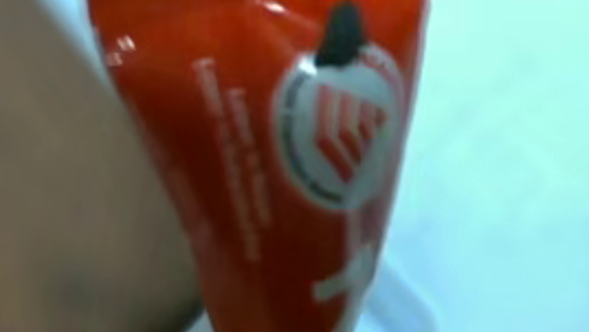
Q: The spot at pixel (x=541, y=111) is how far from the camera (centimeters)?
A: 27.5
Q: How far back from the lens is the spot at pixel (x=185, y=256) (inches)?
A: 13.9
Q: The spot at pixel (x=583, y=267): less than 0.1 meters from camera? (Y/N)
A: N
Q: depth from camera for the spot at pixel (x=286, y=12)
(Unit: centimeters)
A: 6.8
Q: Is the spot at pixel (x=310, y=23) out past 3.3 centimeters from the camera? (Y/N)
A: Y
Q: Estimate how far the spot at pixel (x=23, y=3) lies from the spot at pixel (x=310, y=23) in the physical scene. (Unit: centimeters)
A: 33.2
